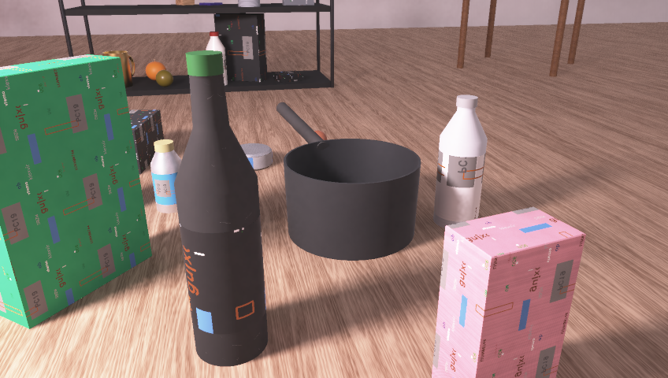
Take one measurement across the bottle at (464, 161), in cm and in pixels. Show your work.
Actual size ≈ 6.6 cm
Edge pixels: (438, 160), (484, 163)
Size in the image = √((484 - 438)² + (163 - 160)²) = 46 px
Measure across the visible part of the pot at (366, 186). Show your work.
Actual size ≈ 18.6 cm
Edge pixels: (284, 178), (417, 191)
Size in the image = √((417 - 284)² + (191 - 178)²) = 134 px
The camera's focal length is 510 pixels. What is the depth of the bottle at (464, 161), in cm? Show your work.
Distance = focal length · actual size / size in the image = 510 · 6.6 / 46 = 73.2 cm
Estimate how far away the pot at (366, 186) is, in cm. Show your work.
Distance = focal length · actual size / size in the image = 510 · 18.6 / 134 = 70.8 cm
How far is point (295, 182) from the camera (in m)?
0.69
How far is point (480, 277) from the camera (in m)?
0.39
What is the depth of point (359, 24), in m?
3.89
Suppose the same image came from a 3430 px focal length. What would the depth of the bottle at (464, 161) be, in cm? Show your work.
Distance = focal length · actual size / size in the image = 3430 · 6.6 / 46 = 492.1 cm
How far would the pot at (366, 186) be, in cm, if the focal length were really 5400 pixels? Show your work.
Distance = focal length · actual size / size in the image = 5400 · 18.6 / 134 = 749.6 cm
